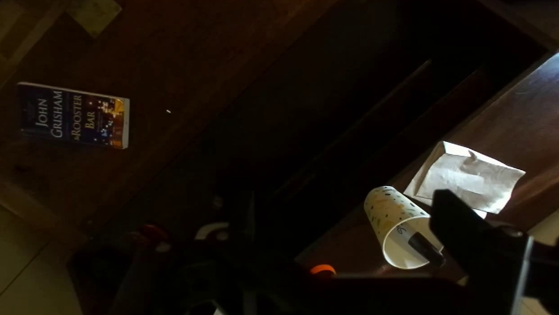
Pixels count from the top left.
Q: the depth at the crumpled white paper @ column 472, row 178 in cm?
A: 54.1
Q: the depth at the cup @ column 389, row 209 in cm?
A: 45.9
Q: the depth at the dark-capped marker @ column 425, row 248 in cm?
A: 43.4
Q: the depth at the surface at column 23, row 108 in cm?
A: 66.5
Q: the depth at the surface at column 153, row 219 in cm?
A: 78.3
